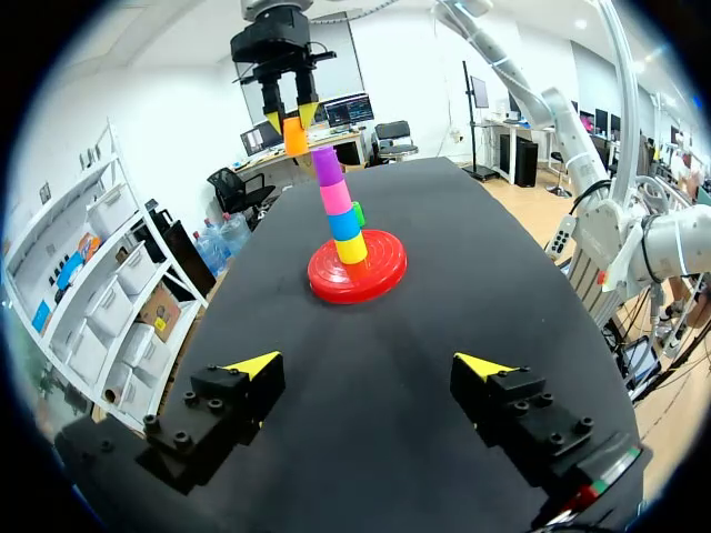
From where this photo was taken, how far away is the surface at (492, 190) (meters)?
2.4
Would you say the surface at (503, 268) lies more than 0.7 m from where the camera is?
No.
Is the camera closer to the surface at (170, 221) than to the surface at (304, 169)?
Yes.
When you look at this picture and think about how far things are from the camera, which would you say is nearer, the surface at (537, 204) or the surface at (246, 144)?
surface at (537, 204)
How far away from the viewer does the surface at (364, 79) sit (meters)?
2.6
